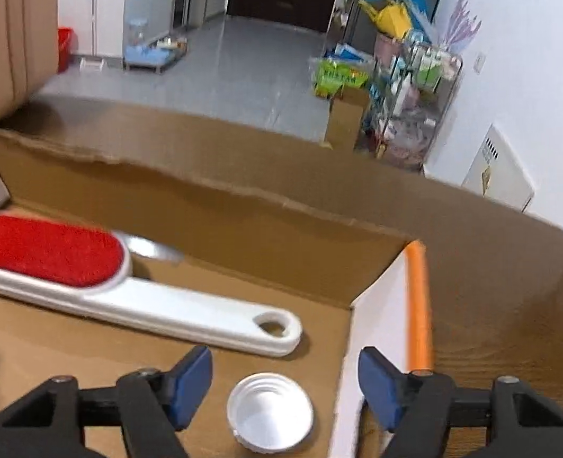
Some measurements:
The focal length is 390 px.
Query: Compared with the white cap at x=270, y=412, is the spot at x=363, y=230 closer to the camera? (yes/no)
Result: No.
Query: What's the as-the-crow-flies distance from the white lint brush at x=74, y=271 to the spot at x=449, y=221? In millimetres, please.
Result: 321
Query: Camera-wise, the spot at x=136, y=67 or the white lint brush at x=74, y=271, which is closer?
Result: white lint brush at x=74, y=271
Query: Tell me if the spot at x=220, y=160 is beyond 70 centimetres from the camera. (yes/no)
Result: No.
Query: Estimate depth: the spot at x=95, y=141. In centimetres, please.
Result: 35.3
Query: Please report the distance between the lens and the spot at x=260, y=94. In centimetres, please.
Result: 245.4
